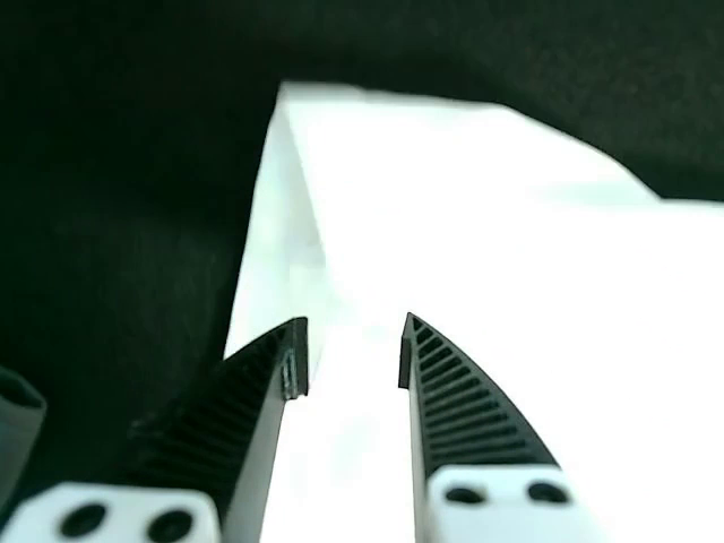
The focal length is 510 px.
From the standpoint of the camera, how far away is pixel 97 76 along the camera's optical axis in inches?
6.08

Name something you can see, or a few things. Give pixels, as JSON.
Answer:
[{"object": "white shirt", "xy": [509, 283]}]

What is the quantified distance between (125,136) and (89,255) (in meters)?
0.040

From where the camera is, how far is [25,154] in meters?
0.158

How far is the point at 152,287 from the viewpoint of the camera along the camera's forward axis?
0.561 ft

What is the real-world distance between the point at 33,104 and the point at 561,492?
6.80 inches

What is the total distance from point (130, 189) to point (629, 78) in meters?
0.163

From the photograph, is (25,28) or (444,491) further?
(25,28)

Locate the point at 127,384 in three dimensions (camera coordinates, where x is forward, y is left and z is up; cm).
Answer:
(17.8, 8.1, -3.9)

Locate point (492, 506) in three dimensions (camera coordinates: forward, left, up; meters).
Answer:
(0.073, -0.019, -0.033)

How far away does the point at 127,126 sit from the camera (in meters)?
0.159

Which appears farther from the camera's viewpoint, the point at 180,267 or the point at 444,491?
the point at 180,267

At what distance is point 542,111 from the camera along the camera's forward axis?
6.51 inches

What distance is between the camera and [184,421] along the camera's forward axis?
9.0cm

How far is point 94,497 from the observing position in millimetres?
71

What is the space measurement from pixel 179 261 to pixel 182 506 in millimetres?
111

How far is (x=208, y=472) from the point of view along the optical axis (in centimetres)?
8.0

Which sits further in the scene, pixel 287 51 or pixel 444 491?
pixel 287 51
